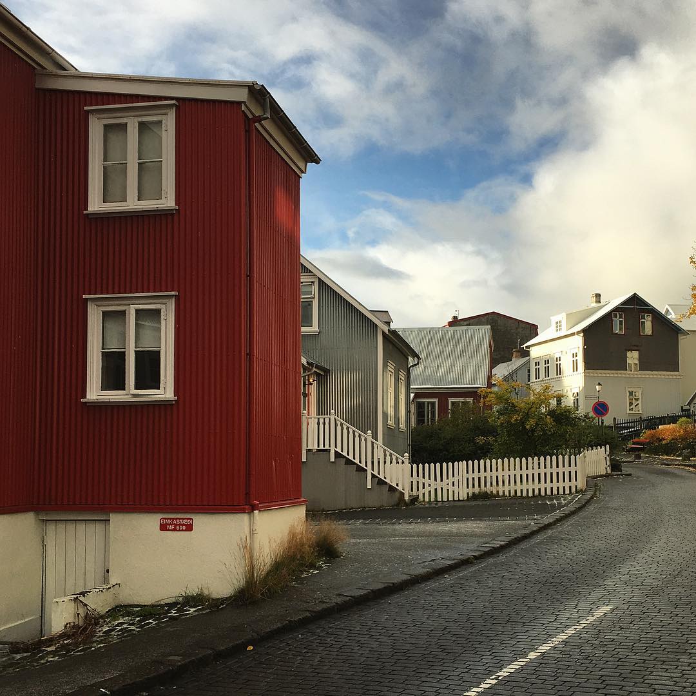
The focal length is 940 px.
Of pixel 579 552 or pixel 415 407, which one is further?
pixel 415 407

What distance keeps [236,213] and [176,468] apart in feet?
11.5

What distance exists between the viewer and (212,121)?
12852mm

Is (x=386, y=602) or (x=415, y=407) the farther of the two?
(x=415, y=407)

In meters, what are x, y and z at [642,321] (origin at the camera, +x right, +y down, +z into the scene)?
(20.97, -1.91, 67.12)

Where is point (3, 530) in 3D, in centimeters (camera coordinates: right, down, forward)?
(-434, 230, 1188)

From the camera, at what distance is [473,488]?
27.4 metres

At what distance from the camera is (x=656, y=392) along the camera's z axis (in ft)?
219

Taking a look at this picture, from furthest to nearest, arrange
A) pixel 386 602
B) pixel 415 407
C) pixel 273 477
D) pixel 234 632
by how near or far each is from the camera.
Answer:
pixel 415 407 → pixel 273 477 → pixel 386 602 → pixel 234 632

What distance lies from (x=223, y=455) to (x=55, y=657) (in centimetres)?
357

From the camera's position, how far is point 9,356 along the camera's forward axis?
1229 centimetres

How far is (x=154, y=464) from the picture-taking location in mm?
12477

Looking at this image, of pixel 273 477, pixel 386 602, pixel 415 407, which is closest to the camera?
pixel 386 602

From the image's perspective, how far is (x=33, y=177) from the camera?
13141mm

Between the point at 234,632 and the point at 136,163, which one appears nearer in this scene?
the point at 234,632

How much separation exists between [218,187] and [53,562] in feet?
18.1

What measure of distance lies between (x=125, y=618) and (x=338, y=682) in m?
4.63

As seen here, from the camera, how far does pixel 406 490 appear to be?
86.0 feet

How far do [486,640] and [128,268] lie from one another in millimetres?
7071

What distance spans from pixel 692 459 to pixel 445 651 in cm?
3870

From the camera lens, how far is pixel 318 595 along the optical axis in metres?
11.5

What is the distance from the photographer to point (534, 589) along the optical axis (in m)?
11.6

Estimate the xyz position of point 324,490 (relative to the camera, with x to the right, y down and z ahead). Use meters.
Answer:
(-0.62, 3.72, 24.66)
